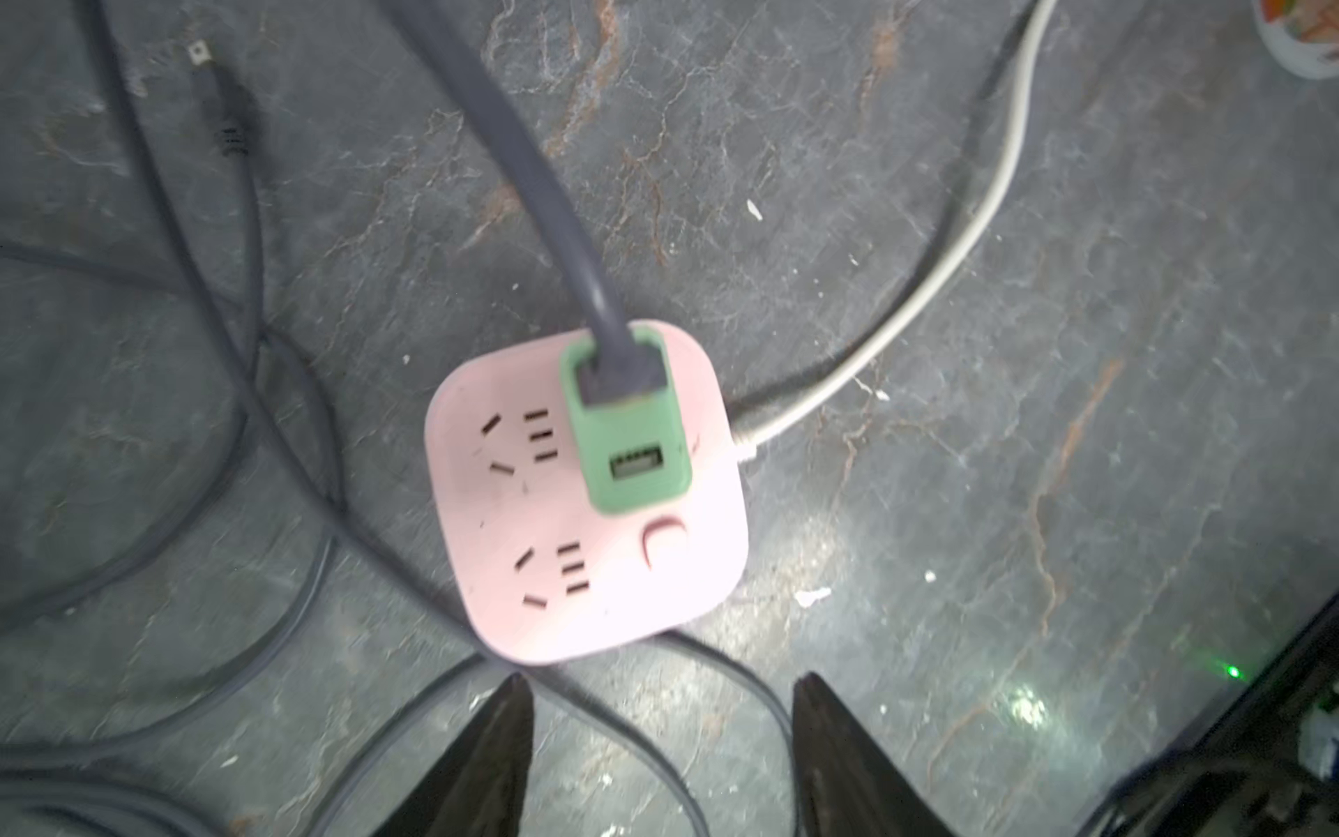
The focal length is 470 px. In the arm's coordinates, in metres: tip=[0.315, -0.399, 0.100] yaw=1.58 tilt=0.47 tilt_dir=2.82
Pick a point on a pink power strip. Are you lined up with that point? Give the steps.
Pink power strip: pixel (507, 522)
Where the gripper would land: (634, 580)
Error right in the picture ≈ -0.040 m
Error up in the picture ≈ 0.019 m
Picture right, in the arm's axes = (cos(yaw), sin(yaw)) = (cos(1.58), sin(1.58)) = (-0.009, 1.000)
Picture up, in the arm's axes = (-sin(yaw), cos(yaw)) = (-1.000, -0.009)
Move = error right * picture right + error up * picture up = -0.040 * (-0.009, 1.000) + 0.019 * (-1.000, -0.009) = (-0.019, -0.040) m
New position = tip + move = (0.315, -0.399) + (-0.019, -0.040) = (0.296, -0.439) m
Length of the move = sqrt((-0.019)^2 + (-0.040)^2) = 0.044 m
Lined up (within 0.02 m)? 0.044 >= 0.02, so no
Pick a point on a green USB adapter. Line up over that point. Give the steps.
Green USB adapter: pixel (636, 499)
Where the gripper would land: (634, 580)
Error right in the picture ≈ -0.004 m
Error up in the picture ≈ 0.033 m
Picture right, in the arm's axes = (cos(yaw), sin(yaw)) = (cos(1.58), sin(1.58)) = (-0.009, 1.000)
Picture up, in the arm's axes = (-sin(yaw), cos(yaw)) = (-1.000, -0.009)
Move = error right * picture right + error up * picture up = -0.004 * (-0.009, 1.000) + 0.033 * (-1.000, -0.009) = (-0.033, -0.004) m
New position = tip + move = (0.315, -0.399) + (-0.033, -0.004) = (0.282, -0.403) m
Length of the move = sqrt((-0.033)^2 + (-0.004)^2) = 0.033 m
Already lined up (within 0.02 m)? 0.033 >= 0.02, so no
